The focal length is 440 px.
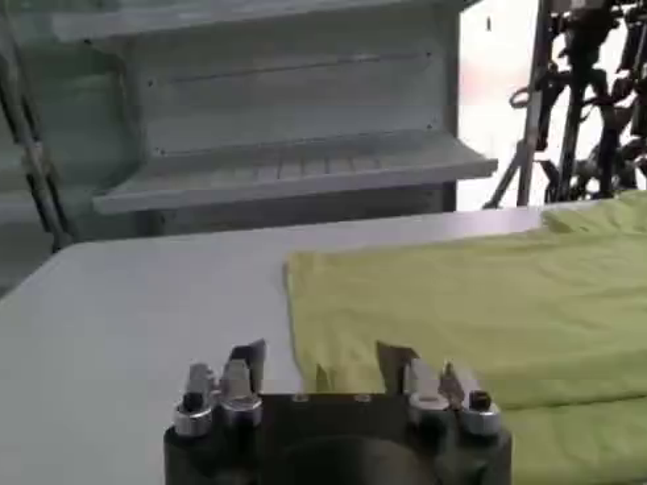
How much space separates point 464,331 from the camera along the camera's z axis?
0.329 meters

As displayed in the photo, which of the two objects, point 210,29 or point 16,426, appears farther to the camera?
point 210,29

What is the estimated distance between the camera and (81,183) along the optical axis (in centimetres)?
94.4

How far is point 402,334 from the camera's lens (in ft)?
1.089

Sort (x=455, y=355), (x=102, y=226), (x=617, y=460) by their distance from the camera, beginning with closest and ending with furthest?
1. (x=617, y=460)
2. (x=455, y=355)
3. (x=102, y=226)

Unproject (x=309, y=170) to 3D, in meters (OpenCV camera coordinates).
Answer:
(-0.036, -0.167, 1.021)

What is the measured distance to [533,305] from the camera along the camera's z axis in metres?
0.355

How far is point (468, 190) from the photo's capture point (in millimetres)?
1404

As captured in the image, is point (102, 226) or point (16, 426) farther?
point (102, 226)

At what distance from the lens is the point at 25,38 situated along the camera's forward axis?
0.788 m

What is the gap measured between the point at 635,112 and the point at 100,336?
125.9cm

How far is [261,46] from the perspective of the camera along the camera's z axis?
118.8 centimetres

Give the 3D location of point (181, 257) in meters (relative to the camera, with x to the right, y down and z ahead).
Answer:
(-0.163, 0.017, 0.488)

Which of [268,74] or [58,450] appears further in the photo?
[268,74]

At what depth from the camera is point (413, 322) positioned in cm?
34.5

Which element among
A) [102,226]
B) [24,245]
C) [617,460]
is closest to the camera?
[617,460]

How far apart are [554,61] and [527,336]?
3.335ft

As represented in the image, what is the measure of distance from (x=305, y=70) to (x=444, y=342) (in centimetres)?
106.3

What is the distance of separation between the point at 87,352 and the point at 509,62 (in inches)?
52.48

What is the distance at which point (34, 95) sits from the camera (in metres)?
0.805

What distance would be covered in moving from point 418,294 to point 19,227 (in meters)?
1.409

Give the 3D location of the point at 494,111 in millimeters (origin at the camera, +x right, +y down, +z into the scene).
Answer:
(506, -390, 1329)

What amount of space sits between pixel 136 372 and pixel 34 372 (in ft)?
0.276
